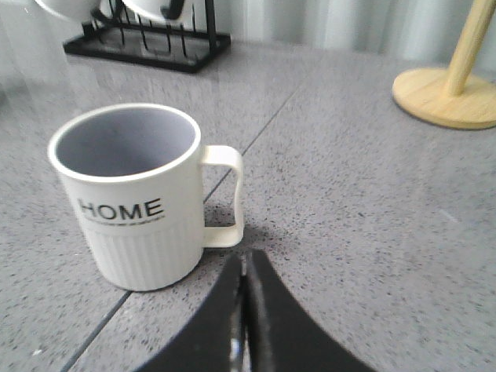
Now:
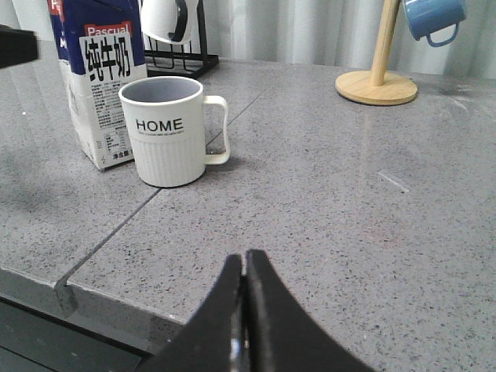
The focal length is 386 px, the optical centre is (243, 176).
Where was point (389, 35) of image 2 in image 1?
[483, 27]
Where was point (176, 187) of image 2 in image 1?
[154, 290]
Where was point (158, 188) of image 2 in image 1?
[126, 292]
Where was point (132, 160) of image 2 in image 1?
hidden
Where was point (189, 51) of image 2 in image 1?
[192, 27]
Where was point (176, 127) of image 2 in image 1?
[150, 212]
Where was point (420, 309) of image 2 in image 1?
out of view
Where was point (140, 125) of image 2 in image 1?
[87, 209]
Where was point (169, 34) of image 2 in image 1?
[163, 9]
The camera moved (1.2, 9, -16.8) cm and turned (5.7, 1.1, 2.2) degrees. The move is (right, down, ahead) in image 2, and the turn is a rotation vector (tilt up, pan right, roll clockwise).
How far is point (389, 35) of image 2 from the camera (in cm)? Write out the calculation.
In image 1: (483, 27)
Lens distortion: small
Without the rotation = (483, 27) rotated by (-5.7, -1.1, -2.2) degrees = (460, 63)
Parallax in x = 460 - 389 = 71 px
Pixels from centre = 460 - 243 = 217 px
Depth = (focal length * move right - pixels from centre * move ahead) / parallax = (386 * 1.2 - 217 * (-16.8)) / 71 = (463.2 - (-3645.6)) / 71 = 4108.8 / 71 = 57.9 cm
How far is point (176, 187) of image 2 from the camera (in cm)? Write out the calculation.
In image 1: (154, 290)
Lens distortion: small
Without the rotation = (154, 290) rotated by (-5.7, -1.1, -2.2) degrees = (148, 337)
Parallax in y = 337 - 187 = 150 px
Pixels from centre = 337 - 176 = 161 px
Depth = (focal length * move down - pixels from centre * move ahead) / parallax = (386 * 9 - 161 * (-16.8)) / 150 = (3474 - (-2704.8)) / 150 = 6178.8 / 150 = 41.2 cm
